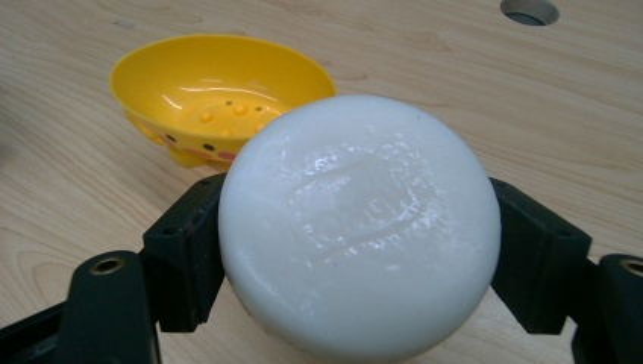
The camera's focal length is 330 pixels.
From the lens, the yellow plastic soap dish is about 21 centimeters away.
